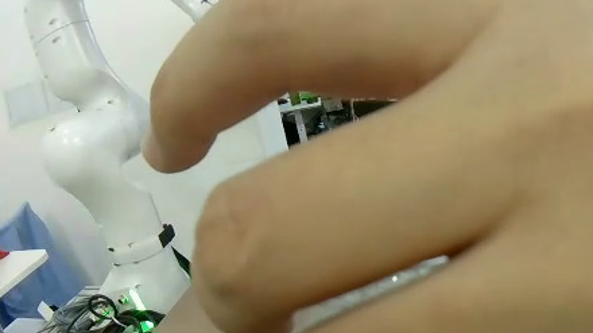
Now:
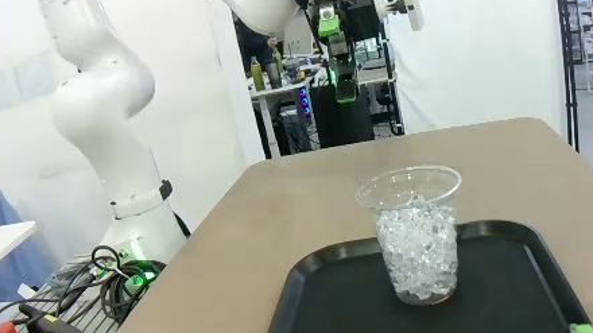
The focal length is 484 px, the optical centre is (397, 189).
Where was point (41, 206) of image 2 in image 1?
[68, 219]
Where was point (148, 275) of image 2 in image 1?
[146, 326]
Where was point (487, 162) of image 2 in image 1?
hidden
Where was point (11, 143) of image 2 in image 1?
[39, 155]
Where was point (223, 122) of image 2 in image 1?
[249, 141]
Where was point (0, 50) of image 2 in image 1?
[27, 62]
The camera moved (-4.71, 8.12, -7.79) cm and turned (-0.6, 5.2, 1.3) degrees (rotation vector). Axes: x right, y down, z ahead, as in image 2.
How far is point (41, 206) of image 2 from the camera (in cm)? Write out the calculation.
Same point in image 1: (68, 219)
Lens distortion: too large to triangulate
Estimated depth ≈ 202.4 cm
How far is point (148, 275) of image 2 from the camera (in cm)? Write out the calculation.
Same point in image 1: (146, 326)
Lens distortion: too large to triangulate
Estimated depth ≈ 75.2 cm
